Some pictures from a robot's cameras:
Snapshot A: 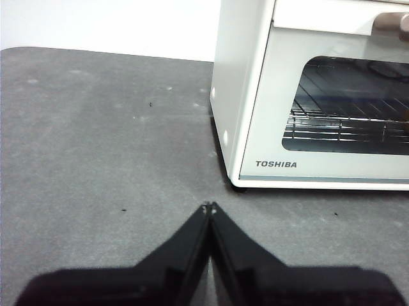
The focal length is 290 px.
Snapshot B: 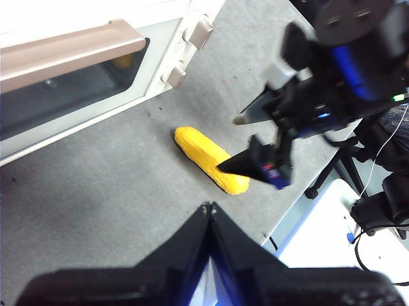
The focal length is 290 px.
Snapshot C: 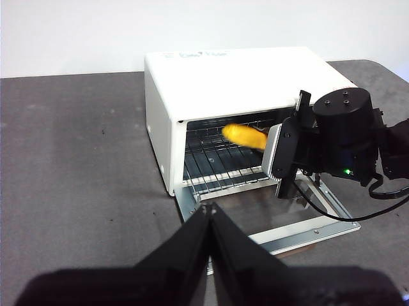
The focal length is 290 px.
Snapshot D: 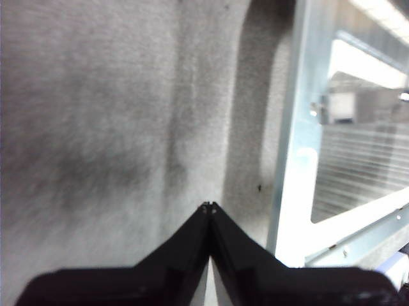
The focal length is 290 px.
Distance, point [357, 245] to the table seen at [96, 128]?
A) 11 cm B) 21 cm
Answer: B) 21 cm
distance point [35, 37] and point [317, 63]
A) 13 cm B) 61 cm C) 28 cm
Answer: A) 13 cm
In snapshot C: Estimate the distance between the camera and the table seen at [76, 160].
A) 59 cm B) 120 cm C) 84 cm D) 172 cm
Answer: A) 59 cm
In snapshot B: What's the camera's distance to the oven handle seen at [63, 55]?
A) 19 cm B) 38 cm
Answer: A) 19 cm
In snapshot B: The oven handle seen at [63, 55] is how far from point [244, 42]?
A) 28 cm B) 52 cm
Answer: B) 52 cm
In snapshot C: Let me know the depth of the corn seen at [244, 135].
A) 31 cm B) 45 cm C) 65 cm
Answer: B) 45 cm
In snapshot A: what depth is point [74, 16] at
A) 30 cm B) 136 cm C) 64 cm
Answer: C) 64 cm
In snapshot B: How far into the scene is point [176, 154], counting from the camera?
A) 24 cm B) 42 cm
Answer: B) 42 cm
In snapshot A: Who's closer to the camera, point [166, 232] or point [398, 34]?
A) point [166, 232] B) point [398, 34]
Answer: B) point [398, 34]
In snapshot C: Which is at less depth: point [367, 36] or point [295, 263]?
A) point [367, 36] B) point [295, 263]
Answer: B) point [295, 263]
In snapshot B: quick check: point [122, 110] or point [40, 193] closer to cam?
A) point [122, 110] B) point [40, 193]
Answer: B) point [40, 193]
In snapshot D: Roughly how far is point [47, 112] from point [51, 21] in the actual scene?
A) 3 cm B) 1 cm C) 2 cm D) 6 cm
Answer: A) 3 cm
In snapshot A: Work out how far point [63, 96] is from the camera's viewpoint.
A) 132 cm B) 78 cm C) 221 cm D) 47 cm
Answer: D) 47 cm
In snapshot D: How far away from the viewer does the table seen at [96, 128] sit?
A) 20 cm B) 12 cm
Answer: B) 12 cm
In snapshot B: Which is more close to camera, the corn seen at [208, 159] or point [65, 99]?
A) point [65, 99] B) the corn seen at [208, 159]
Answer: A) point [65, 99]
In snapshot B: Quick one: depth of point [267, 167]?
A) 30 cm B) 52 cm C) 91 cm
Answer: A) 30 cm
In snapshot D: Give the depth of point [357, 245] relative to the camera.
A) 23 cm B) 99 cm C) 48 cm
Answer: A) 23 cm
